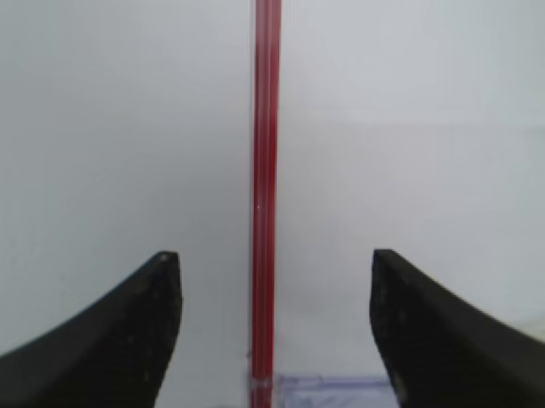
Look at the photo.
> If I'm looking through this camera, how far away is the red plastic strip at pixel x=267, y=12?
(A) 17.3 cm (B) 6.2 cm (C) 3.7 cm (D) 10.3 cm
(A)
